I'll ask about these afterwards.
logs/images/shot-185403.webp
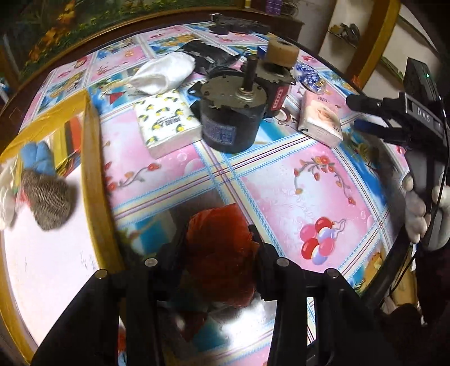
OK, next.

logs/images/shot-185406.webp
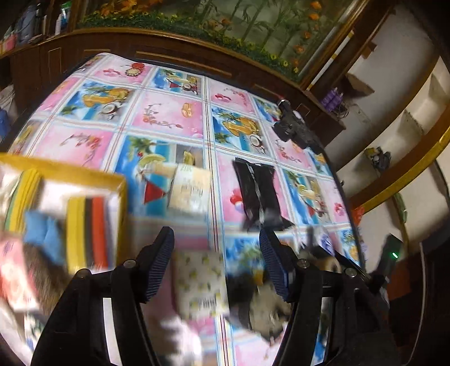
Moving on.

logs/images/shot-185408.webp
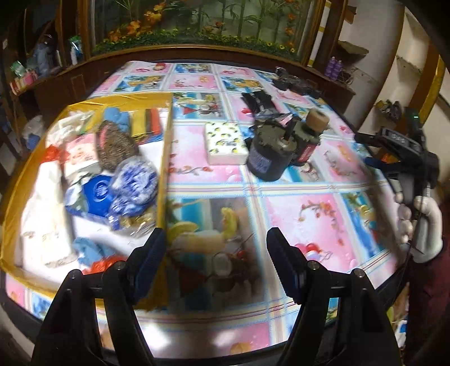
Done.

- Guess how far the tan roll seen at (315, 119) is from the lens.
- 197mm
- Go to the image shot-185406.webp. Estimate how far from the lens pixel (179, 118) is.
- 300mm
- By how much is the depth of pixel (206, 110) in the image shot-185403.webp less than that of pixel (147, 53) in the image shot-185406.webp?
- 672mm
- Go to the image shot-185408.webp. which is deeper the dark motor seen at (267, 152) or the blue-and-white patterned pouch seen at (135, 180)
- the dark motor
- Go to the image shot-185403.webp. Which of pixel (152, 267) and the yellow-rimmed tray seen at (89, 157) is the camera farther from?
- the yellow-rimmed tray seen at (89, 157)
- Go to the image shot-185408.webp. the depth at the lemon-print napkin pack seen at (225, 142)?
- 229mm
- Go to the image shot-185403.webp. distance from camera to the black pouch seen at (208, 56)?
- 193mm
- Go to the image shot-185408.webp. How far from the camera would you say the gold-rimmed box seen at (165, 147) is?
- 202mm
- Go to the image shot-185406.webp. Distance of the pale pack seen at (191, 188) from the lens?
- 209mm
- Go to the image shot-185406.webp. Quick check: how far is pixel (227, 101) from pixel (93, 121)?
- 314mm
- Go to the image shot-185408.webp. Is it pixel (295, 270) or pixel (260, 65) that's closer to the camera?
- pixel (295, 270)
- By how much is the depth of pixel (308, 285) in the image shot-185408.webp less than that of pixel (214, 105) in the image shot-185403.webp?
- 58mm
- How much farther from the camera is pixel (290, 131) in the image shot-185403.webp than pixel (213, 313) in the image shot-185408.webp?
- 58mm
